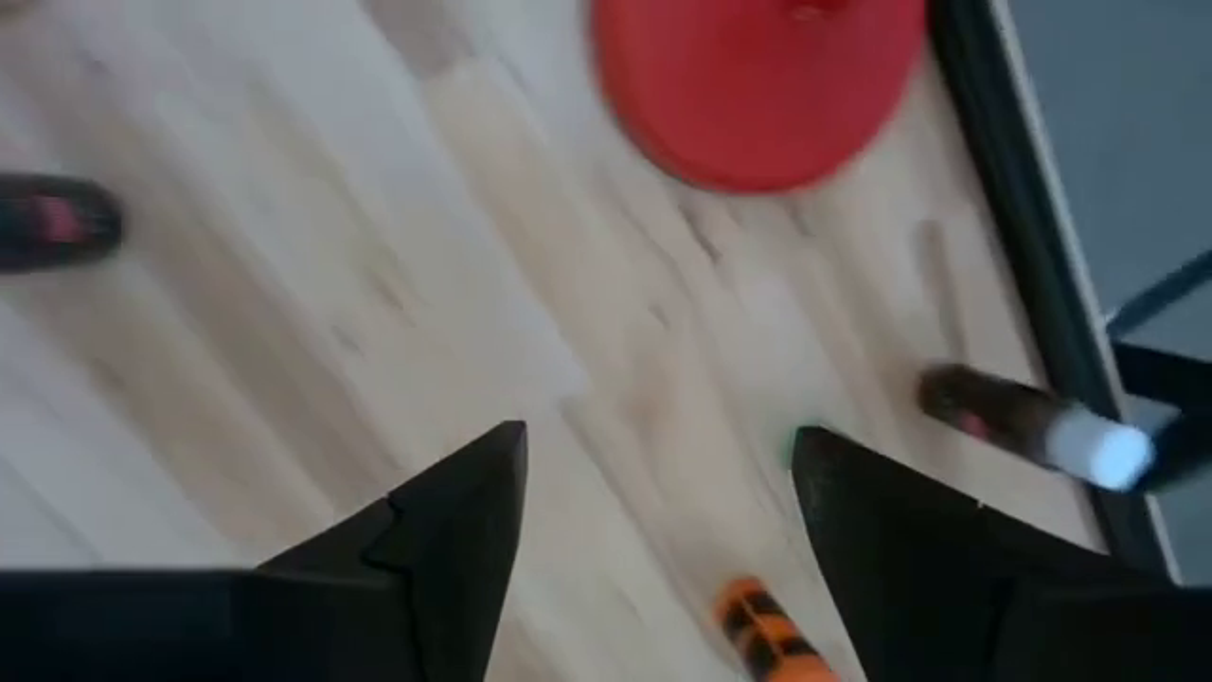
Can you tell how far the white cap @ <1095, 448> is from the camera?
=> Close to 10.0 inches.
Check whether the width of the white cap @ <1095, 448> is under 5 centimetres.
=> yes
